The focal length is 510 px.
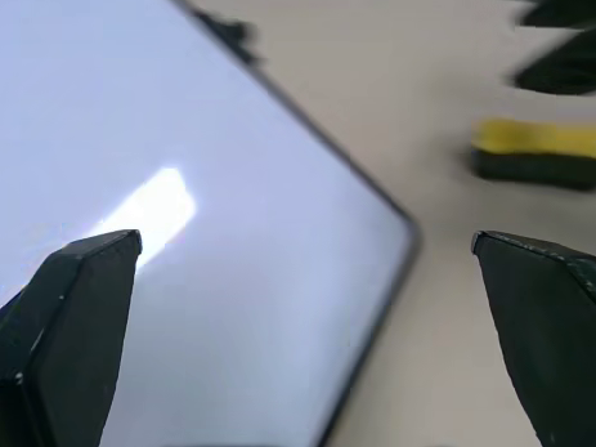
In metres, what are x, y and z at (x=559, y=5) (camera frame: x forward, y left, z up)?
(0.248, -0.126, 0.106)

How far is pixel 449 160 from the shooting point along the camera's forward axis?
29.1 cm

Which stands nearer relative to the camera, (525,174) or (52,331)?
(52,331)

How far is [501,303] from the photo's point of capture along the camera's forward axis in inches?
3.87

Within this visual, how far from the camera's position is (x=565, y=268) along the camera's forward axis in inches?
3.08

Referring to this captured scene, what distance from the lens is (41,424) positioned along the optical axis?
0.061m

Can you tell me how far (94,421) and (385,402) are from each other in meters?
0.124

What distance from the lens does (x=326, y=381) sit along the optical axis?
16.9 cm

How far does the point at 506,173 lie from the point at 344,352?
159mm

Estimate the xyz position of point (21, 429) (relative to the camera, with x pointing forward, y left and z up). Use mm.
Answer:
(60, 34, -25)

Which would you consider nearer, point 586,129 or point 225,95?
point 225,95

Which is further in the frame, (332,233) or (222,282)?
(332,233)

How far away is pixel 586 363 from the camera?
0.241 feet

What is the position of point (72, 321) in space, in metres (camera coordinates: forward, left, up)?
(0.068, 0.031, -0.013)

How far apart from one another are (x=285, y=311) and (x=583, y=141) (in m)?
0.200

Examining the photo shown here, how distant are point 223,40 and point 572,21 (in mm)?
167

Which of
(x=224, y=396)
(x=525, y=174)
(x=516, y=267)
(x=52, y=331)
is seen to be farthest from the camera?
(x=525, y=174)

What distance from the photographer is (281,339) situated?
0.168 meters

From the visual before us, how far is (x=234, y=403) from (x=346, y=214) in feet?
0.301

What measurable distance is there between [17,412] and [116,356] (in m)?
0.030

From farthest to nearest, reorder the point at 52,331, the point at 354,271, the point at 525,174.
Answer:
the point at 525,174, the point at 354,271, the point at 52,331

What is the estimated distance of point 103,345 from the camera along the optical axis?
3.16 inches

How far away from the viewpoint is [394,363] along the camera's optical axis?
0.624ft
